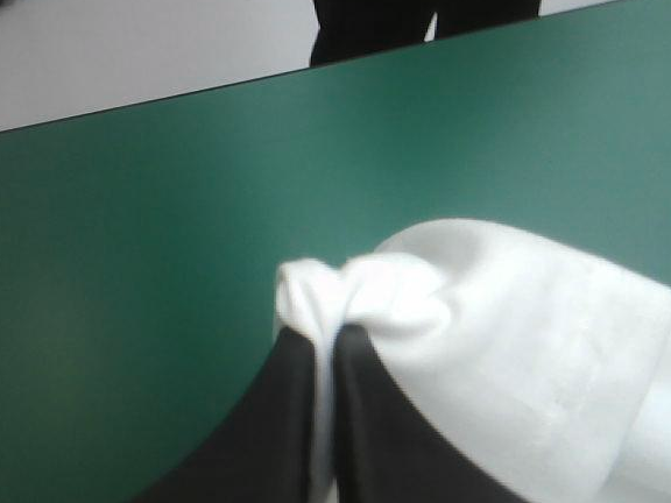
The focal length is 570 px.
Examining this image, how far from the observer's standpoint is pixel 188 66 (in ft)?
4.851

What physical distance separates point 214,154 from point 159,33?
138.6 centimetres

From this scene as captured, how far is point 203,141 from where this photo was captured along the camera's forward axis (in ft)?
1.122

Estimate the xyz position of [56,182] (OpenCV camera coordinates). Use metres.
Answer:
(-0.162, -0.040, 0.332)

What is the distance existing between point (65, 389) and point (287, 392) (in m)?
0.219

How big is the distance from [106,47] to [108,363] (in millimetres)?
1489

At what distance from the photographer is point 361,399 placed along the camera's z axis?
8.8 centimetres

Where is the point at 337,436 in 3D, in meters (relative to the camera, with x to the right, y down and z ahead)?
(0.000, 0.032, 0.103)

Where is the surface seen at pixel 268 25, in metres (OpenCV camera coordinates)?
(-0.182, -0.617, 1.533)

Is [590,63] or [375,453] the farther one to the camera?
[590,63]

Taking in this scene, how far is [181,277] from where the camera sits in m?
0.298

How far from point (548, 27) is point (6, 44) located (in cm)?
163.9

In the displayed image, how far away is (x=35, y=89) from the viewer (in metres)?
1.475

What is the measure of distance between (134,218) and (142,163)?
39 millimetres

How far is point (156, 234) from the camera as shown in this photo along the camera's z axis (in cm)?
31.1

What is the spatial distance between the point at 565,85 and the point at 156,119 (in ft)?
0.821

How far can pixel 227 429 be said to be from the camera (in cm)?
8.0

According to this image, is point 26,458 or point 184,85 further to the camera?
point 184,85

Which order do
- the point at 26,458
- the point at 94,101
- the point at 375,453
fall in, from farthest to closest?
1. the point at 94,101
2. the point at 26,458
3. the point at 375,453

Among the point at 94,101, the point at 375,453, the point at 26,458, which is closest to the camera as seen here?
the point at 375,453

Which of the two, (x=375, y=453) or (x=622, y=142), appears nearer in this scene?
(x=375, y=453)

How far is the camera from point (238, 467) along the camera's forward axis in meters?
0.071

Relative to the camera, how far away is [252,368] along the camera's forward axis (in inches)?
10.77
